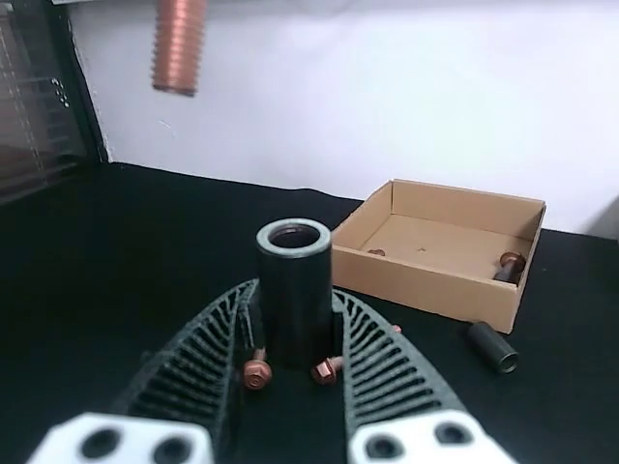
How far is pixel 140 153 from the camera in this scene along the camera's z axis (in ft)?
2.225

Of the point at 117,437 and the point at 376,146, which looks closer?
the point at 117,437

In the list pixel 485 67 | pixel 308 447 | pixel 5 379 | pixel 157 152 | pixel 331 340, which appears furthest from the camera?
pixel 157 152

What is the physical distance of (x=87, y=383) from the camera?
0.308 metres

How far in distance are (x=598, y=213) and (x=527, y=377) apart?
21.6cm

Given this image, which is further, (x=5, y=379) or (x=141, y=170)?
(x=141, y=170)

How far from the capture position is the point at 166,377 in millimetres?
90

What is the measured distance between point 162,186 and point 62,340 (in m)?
0.337

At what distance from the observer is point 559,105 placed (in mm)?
397

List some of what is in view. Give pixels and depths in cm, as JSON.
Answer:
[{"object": "black sleeve", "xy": [294, 290], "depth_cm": 11.0}]

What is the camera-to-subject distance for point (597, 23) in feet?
1.181

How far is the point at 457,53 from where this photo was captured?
0.417 metres

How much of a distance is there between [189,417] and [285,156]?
1.614ft

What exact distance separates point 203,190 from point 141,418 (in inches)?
22.25

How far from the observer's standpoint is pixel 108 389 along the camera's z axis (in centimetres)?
30.2

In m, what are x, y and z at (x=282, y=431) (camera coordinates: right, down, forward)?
(-0.022, 0.120, 0.264)

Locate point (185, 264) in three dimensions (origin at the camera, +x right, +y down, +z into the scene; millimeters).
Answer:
(-137, 33, 443)

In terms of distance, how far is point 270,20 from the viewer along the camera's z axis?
0.490 meters
